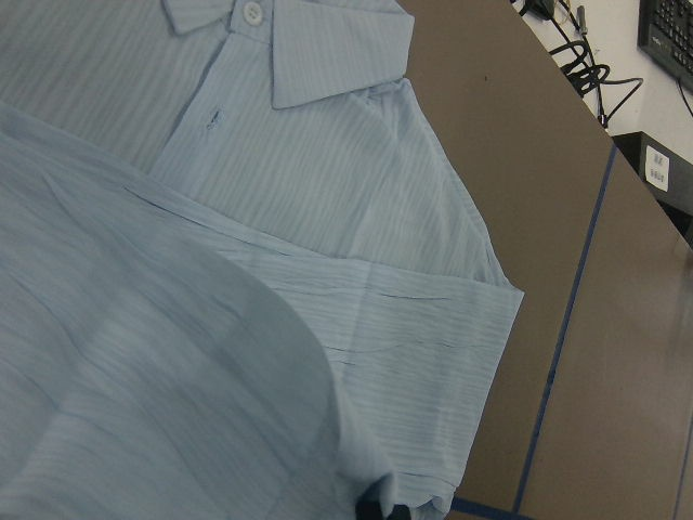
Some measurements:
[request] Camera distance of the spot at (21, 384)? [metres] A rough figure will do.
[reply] Maybe 0.21 metres.
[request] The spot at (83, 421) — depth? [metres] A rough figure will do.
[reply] About 0.21 metres.
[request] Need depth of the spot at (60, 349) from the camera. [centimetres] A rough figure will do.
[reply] Roughly 22 centimetres from the viewpoint.
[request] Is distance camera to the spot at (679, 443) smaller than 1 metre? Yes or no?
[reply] yes
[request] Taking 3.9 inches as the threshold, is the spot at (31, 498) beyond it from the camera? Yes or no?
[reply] yes
